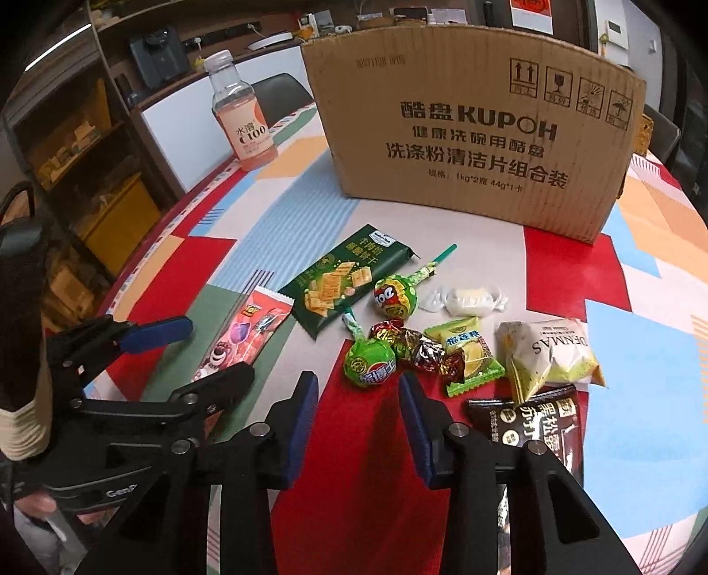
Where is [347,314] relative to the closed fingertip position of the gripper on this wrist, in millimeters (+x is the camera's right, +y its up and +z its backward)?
(-7, 31, -37)

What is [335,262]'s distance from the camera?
0.601ft

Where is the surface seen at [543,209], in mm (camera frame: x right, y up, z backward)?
(140, 72, -162)

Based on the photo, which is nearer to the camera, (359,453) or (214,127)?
(359,453)

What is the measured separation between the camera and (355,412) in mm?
136

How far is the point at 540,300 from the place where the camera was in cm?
14.8

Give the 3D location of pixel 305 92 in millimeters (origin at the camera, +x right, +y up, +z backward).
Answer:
(-188, 769, -753)

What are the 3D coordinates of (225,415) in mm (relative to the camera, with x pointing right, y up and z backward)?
(-83, -69, -147)

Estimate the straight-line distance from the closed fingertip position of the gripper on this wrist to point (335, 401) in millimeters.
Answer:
24

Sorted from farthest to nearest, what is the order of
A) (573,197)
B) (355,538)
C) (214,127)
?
1. (214,127)
2. (573,197)
3. (355,538)

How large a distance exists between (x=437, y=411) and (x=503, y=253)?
0.137 meters

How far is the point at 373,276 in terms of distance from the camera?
0.552 feet

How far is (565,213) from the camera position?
0.503 ft

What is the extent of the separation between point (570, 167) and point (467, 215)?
0.096 metres

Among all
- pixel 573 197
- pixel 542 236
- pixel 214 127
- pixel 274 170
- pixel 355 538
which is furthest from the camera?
pixel 214 127

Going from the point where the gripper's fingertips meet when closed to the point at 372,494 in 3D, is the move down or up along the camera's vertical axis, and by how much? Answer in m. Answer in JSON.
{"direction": "down", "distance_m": 0.057}

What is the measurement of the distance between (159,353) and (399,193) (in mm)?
246

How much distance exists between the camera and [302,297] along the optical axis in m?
0.175

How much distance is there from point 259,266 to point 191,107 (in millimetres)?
966

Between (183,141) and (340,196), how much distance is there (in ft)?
2.929

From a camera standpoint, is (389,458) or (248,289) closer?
(389,458)

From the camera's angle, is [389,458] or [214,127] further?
[214,127]

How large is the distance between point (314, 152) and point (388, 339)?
306mm

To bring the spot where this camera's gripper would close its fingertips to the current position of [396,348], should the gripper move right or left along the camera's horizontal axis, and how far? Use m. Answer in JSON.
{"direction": "right", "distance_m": 0.019}

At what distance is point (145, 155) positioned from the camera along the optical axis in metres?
0.665

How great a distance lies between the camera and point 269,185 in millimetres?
300

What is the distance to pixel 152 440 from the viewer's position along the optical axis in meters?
0.075
